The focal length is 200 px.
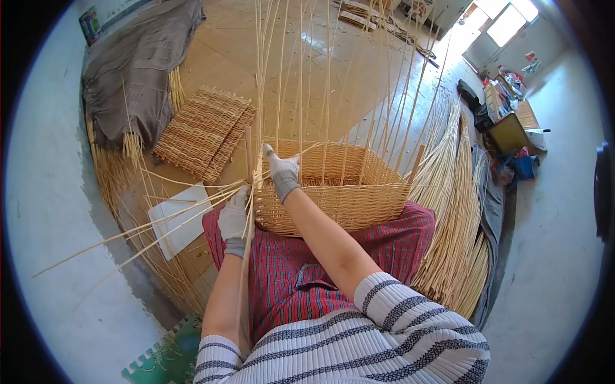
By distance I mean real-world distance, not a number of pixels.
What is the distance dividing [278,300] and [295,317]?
0.319ft

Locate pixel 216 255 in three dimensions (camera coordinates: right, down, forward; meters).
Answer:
(-0.260, 0.181, 0.495)

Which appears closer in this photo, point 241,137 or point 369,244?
point 369,244

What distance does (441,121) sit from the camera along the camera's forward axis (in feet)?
4.384

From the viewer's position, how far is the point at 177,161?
804 millimetres

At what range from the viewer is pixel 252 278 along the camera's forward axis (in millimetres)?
454

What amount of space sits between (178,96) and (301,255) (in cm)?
114.9

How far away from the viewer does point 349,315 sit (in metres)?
0.265

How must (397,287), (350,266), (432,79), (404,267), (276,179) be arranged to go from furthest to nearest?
1. (432,79)
2. (404,267)
3. (276,179)
4. (350,266)
5. (397,287)

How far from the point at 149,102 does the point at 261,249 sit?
109.3 cm

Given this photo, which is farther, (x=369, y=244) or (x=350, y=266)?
(x=369, y=244)

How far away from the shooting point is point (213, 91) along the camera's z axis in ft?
3.131

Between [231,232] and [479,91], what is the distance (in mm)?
3589

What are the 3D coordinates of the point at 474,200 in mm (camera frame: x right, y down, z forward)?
(1231, 69, 1079)

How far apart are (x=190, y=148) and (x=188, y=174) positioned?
128mm

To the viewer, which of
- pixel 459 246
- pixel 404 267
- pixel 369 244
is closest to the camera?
pixel 404 267

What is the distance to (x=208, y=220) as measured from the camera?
543mm

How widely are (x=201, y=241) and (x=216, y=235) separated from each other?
374mm

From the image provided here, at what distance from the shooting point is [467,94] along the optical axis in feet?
5.219

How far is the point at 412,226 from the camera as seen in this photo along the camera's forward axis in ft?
1.783

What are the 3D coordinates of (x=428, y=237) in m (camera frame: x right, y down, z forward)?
(0.381, 0.146, 0.531)

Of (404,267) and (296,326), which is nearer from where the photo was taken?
(296,326)

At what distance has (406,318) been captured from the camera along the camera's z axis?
7.63 inches
